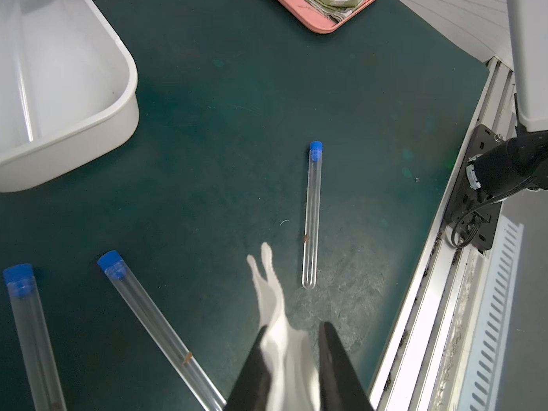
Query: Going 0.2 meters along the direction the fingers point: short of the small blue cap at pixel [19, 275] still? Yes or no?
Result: No.
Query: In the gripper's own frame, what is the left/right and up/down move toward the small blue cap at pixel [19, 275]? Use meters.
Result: 0.212 meters to the left, then 0.056 meters down.
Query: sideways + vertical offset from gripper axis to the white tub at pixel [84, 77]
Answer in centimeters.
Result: 22.4 centimeters to the left, then 6.3 centimeters up.
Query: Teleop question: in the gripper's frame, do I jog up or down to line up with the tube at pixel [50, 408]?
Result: Down.
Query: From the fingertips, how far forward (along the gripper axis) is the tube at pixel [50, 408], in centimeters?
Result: 4.0 centimeters.
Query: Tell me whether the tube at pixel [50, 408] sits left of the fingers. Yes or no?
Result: Yes.
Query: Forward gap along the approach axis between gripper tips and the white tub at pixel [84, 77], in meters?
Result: 0.240 meters.
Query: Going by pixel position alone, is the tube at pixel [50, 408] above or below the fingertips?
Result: Below.
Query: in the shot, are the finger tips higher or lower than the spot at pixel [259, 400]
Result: Higher.
